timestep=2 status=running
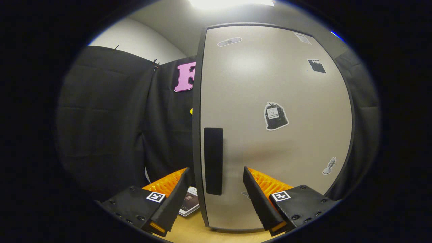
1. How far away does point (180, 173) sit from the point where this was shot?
About 12.5 centimeters
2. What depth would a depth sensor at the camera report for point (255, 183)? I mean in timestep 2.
About 10.1 centimeters
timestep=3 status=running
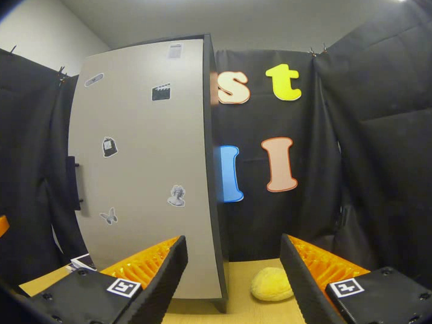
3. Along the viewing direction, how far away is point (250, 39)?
About 109.7 centimeters
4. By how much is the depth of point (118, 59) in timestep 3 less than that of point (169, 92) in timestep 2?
17.3 centimeters
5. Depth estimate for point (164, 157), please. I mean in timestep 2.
About 61.9 centimeters
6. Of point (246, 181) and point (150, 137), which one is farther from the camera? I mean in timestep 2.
Point (150, 137)
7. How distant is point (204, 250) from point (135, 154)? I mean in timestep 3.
About 29.4 centimeters
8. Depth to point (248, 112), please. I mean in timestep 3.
About 97.3 centimeters
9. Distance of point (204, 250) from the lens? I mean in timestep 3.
About 41.2 centimeters
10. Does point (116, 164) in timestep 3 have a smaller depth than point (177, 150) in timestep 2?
Yes
